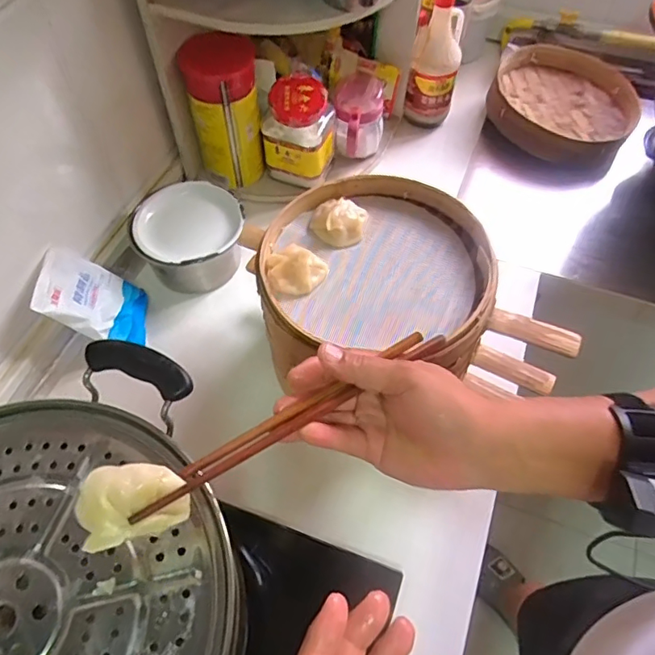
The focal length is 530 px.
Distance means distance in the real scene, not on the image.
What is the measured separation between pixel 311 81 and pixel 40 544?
65.5 cm

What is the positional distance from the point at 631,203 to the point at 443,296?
0.51m

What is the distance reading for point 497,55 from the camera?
1099 mm

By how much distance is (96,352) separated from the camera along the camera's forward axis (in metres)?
0.40

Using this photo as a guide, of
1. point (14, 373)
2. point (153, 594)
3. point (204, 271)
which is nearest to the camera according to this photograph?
point (153, 594)

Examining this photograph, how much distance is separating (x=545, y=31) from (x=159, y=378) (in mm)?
1073

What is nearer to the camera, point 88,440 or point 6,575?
point 6,575

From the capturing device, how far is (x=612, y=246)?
0.85 m

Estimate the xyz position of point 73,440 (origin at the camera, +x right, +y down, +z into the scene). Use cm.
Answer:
(-19.1, 8.5, 39.9)

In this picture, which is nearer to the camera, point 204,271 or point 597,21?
point 204,271

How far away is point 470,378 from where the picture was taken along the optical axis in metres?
0.66

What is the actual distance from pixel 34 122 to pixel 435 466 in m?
0.60

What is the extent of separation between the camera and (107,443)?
1.302ft

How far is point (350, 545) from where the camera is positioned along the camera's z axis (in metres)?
0.58

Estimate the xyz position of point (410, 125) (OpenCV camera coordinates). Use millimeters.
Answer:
(150, -366, 961)

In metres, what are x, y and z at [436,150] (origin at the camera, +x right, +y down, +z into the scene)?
(0.202, -0.326, 0.977)

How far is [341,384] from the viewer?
368mm

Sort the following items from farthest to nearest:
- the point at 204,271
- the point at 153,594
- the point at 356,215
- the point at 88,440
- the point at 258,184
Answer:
the point at 258,184, the point at 204,271, the point at 356,215, the point at 88,440, the point at 153,594

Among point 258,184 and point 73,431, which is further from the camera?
point 258,184

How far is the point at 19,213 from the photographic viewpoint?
2.222 ft

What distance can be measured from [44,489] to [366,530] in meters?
0.34

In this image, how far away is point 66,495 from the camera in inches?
14.91

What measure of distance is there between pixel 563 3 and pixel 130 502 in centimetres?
115.6
